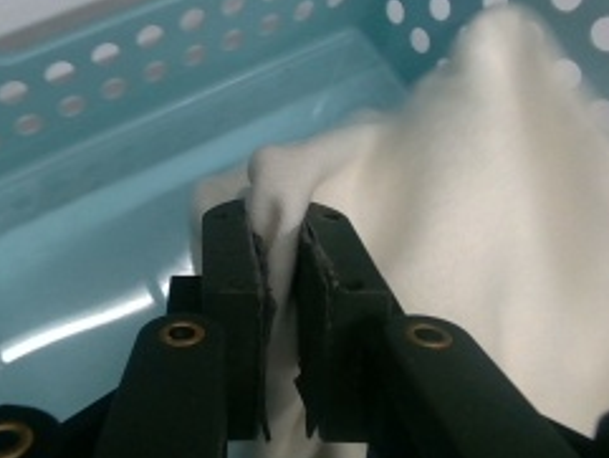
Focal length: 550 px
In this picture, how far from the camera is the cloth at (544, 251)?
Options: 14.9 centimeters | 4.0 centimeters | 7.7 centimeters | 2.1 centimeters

14.9 centimeters

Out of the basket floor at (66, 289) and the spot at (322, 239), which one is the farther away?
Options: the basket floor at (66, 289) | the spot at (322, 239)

the basket floor at (66, 289)

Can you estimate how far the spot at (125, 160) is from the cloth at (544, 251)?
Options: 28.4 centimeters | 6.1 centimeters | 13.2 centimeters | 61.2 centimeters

13.2 centimeters

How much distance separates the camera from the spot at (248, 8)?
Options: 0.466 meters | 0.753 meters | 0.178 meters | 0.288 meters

0.178 meters

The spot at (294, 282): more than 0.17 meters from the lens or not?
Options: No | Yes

No

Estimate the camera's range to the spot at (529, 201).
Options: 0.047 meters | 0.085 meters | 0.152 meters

0.152 meters

